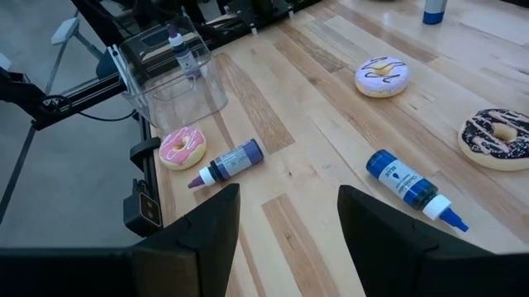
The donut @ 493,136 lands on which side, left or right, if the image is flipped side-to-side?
left

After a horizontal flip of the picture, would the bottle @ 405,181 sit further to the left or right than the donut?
right

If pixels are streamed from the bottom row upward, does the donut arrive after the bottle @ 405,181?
yes

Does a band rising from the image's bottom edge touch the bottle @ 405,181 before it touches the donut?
yes

